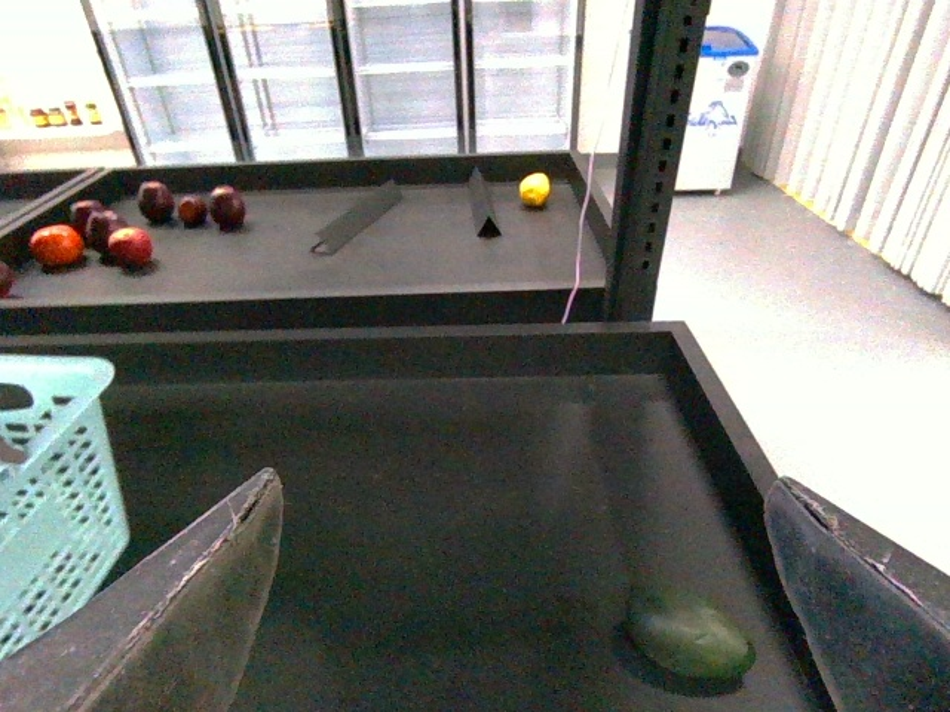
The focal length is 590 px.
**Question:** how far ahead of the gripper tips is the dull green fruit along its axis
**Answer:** 21.7 cm ahead.

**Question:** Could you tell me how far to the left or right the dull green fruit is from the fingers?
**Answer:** 14.9 cm to the right, more or less.

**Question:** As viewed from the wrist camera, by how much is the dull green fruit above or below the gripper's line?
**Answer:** Jog 34.1 cm down.

